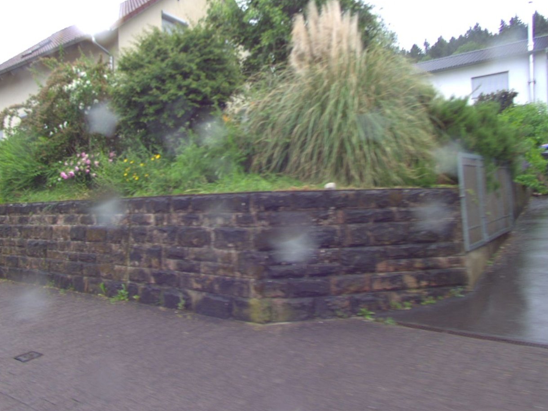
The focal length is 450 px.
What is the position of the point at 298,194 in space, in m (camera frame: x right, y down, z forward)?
(0.27, -0.12, 5.20)

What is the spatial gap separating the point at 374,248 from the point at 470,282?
1332 mm

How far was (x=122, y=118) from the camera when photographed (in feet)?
25.3

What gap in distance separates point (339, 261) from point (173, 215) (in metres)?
2.16

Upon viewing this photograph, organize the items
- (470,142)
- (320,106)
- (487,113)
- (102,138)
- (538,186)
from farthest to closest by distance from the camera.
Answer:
(538,186) → (102,138) → (487,113) → (470,142) → (320,106)

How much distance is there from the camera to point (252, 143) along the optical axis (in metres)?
6.38

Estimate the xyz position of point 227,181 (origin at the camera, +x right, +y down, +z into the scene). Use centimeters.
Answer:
(-66, -33, 623)

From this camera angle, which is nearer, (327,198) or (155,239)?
(327,198)

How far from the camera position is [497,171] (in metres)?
6.83

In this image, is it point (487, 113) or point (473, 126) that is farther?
point (487, 113)

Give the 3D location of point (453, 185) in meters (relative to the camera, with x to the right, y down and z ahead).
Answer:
(2.24, -0.25, 6.01)

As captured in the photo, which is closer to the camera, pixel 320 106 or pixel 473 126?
pixel 320 106

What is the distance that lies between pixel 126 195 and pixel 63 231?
1.18 meters

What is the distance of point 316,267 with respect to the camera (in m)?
5.20

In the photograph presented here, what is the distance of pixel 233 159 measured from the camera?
6.29 meters

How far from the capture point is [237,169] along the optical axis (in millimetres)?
6166

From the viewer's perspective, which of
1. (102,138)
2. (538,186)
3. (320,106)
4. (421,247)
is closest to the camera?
(421,247)

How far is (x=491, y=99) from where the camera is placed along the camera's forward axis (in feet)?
26.3

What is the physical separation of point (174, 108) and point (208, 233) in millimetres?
2917

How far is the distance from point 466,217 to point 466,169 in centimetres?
71

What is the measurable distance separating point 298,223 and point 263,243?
1.62 feet

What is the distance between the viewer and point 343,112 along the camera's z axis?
6.23 meters

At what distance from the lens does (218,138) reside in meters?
6.50
